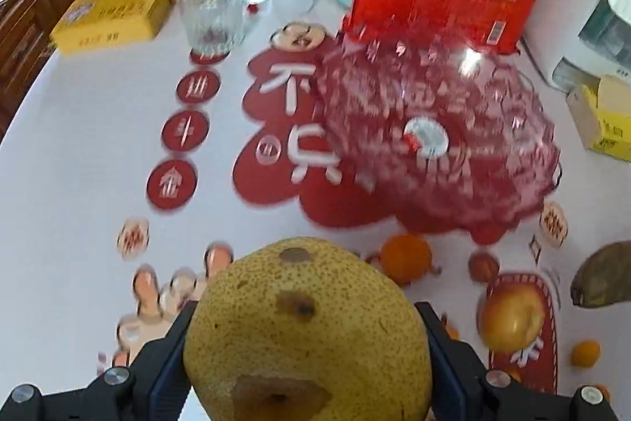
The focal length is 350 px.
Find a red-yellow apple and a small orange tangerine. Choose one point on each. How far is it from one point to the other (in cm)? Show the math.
Red-yellow apple: at (515, 317), depth ~ 24.2 cm
Small orange tangerine: at (406, 258), depth ~ 28.2 cm
Offset across the image ~ 10.2 cm
Depth offset = 28.2 - 24.2 = 4.0 cm
Straight-line distance = sqrt(offset across the image**2 + depth offset**2) = sqrt(10.2**2 + 4.0**2) = 11.0 cm
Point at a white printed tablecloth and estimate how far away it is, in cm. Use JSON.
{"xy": [39, 186], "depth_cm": 33.0}
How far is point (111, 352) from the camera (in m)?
0.27
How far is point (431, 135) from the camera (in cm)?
37.0
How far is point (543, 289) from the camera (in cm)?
30.9
